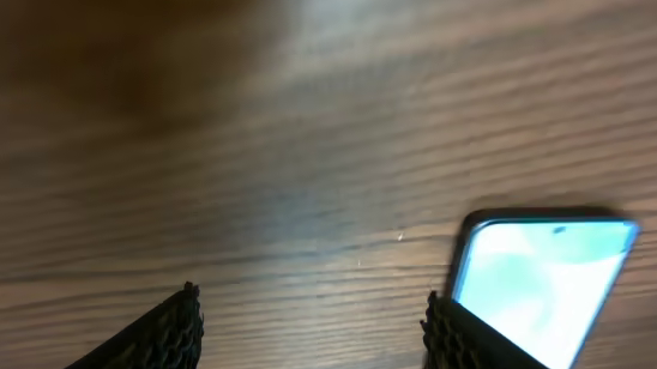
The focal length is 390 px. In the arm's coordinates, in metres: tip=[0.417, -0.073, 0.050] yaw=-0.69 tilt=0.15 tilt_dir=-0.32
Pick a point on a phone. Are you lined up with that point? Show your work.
Phone: pixel (538, 280)
Spot straight below the gripper: (294, 206)
Gap right in the image ~ 0.104 m
Gap up in the image ~ -0.038 m
Image right, in the arm's axes = (cos(yaw), sin(yaw)) = (cos(-0.69), sin(-0.69)) = (0.771, -0.637)
Image up, in the arm's axes = (-sin(yaw), cos(yaw)) = (0.637, 0.771)
Move = gap right * image right + gap up * image up = 0.104 * (0.771, -0.637) + (-0.038) * (0.637, 0.771) = (0.056, -0.096) m
Goal = tip + move = (0.417, -0.073) + (0.056, -0.096) = (0.473, -0.169) m
Length of the move = sqrt(0.056**2 + (-0.096)**2) = 0.111 m
Lined up (within 0.02 m)? 0.111 >= 0.02, so no
